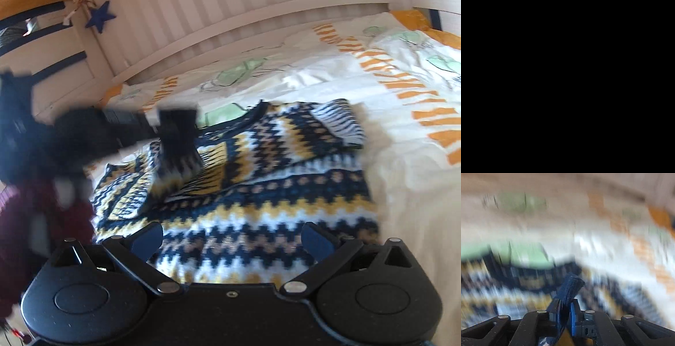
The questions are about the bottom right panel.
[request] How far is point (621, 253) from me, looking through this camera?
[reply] about 49.5 cm
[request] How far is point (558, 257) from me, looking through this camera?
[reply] about 38.1 cm
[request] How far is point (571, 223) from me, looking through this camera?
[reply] about 60.8 cm
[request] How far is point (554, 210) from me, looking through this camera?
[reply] about 69.7 cm
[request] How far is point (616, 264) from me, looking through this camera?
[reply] about 42.7 cm
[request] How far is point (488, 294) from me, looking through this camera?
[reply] about 24.7 cm
